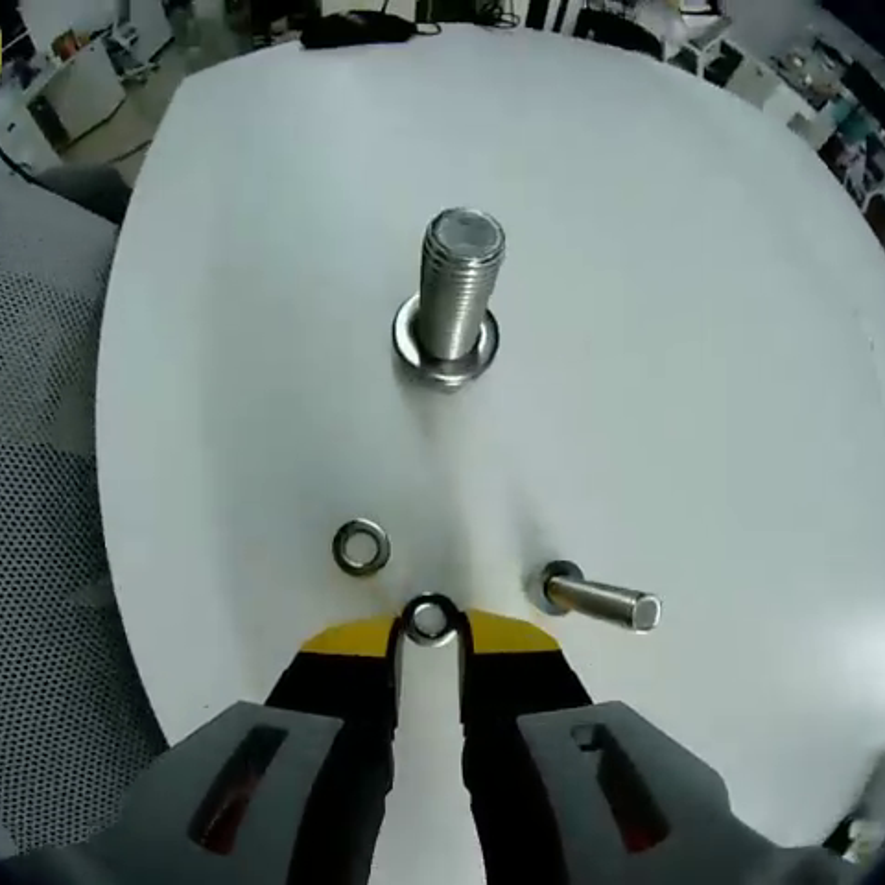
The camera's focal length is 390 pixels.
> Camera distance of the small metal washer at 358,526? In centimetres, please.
I'd estimate 13.0 centimetres.
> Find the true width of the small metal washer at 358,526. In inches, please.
About 0.8 inches across.
